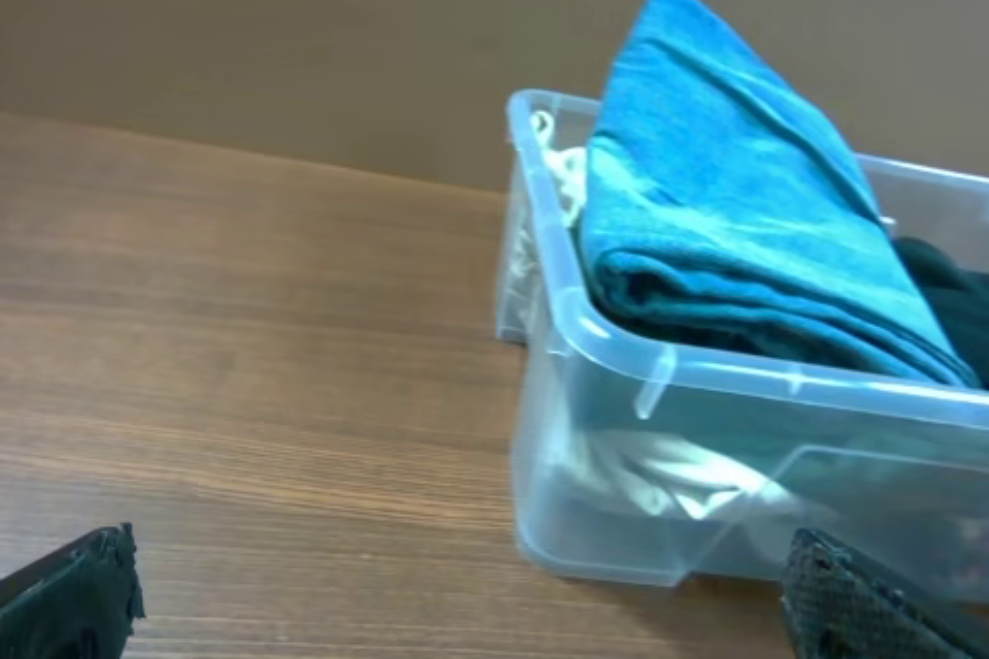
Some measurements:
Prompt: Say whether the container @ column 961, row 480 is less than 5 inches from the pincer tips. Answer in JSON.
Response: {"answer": false}

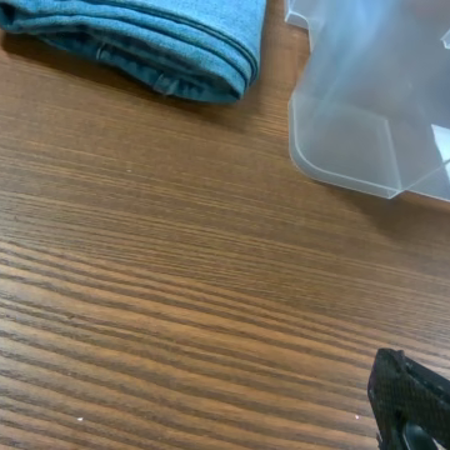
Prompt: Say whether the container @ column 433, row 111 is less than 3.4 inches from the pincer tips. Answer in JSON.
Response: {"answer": false}

